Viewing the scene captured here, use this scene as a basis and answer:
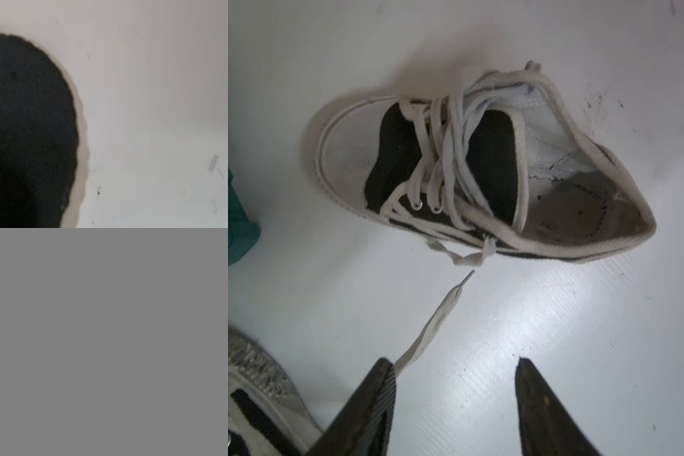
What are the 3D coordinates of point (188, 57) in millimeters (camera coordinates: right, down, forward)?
(60, -47, 311)

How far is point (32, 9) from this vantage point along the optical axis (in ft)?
0.980

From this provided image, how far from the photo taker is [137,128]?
280 millimetres

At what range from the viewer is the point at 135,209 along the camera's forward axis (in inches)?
10.46

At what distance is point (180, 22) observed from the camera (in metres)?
0.317

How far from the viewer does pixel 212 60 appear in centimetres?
31.3

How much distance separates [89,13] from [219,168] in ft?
0.576

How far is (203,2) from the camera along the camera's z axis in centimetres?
32.4

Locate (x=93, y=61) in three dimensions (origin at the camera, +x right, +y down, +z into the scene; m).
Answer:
(-0.022, -0.047, 0.296)

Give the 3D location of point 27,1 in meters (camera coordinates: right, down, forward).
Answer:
(-0.090, -0.112, 0.300)

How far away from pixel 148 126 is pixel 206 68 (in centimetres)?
7.4

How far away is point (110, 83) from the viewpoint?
0.954 ft

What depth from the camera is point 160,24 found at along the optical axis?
0.314 m

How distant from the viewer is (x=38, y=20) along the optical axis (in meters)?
0.297

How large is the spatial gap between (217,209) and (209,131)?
0.061 metres
